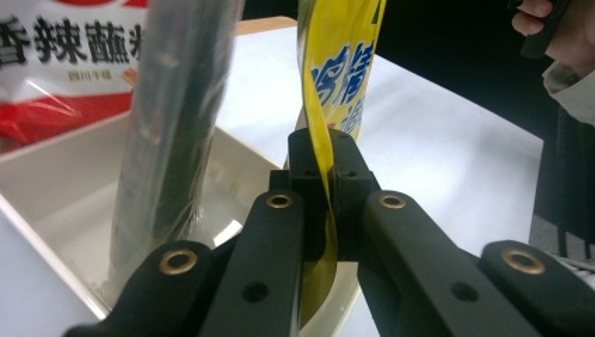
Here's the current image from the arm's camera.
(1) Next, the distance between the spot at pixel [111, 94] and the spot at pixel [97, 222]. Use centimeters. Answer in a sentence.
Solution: A string stretched from the spot at pixel [111, 94] to the spot at pixel [97, 222] would measure 9.1 cm.
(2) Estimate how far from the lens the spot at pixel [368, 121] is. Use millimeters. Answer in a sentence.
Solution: The spot at pixel [368, 121] lies at roughly 420 mm from the camera.
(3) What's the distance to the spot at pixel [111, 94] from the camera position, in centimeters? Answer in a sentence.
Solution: In this image, the depth of the spot at pixel [111, 94] is roughly 21.7 cm.
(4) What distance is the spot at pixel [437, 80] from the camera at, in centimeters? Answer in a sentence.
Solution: The depth of the spot at pixel [437, 80] is 69.4 cm.
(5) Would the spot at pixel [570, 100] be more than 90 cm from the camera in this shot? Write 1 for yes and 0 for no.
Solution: 0
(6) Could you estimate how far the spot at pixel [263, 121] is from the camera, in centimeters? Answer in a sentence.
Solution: The z-distance from the camera to the spot at pixel [263, 121] is 35.7 cm.
